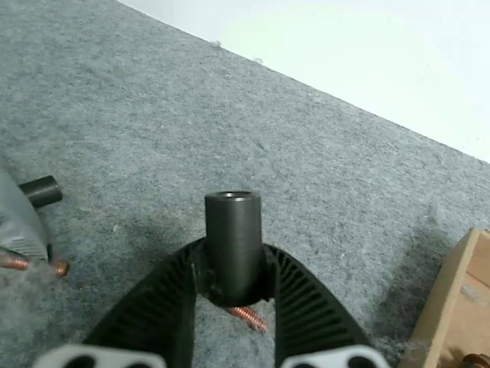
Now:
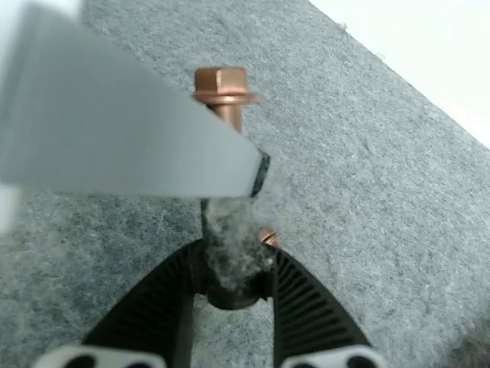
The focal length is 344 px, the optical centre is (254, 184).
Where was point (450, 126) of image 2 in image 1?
[336, 104]
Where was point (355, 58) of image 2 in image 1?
[234, 69]
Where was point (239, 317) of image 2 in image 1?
hidden
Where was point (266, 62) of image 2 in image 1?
[145, 96]
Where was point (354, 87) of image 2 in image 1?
[238, 95]
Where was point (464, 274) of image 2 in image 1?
[376, 232]
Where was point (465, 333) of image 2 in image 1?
[387, 285]
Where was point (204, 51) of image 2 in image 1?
[77, 103]
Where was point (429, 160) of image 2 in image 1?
[323, 141]
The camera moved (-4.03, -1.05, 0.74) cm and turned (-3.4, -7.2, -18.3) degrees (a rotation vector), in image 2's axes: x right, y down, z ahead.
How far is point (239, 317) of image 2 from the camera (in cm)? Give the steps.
Match in image 1: hidden, so can't triangulate
Estimated depth ≈ 18.2 cm
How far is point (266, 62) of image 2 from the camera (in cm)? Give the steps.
Match in image 1: (145, 96)
Lens distortion: small
With the camera's turn undone = (145, 96) rotated by (3.4, 7.2, 18.3) degrees = (224, 54)
Shift in x = 224 − 266 = -42 px
Pixels from centre = 224 − 254 = -30 px
Depth = (focal length × move right − pixels from centre × move ahead) ÷ shift = (344 × (-4.03) − (-30) × 0.74) ÷ (-42) = (-1386.32 − (-22.2)) ÷ (-42) = -1364.12 ÷ (-42) = 32.5 cm
